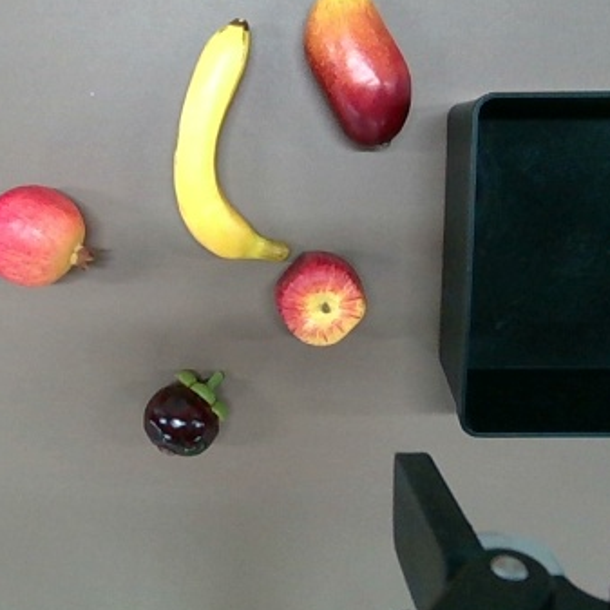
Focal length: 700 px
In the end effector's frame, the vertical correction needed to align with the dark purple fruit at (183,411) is 133 mm down.
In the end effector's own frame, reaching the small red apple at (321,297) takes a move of 73 mm right, 37 mm down and 357 mm forward.
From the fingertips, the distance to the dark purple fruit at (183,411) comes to 404 mm.
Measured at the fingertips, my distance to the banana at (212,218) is 383 mm.
